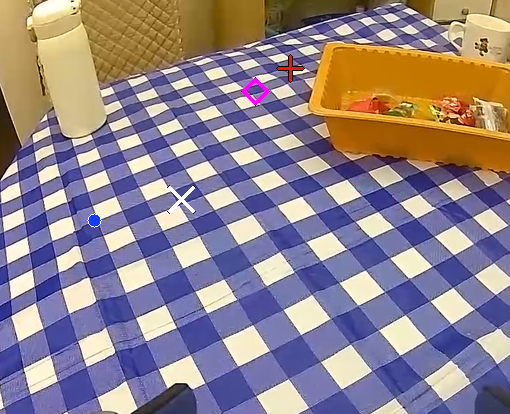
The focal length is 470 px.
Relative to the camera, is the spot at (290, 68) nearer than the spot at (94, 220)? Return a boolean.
False

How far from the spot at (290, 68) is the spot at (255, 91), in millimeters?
88 millimeters

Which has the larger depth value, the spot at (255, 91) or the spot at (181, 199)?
The spot at (255, 91)

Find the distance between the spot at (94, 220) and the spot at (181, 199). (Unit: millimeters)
97 millimeters

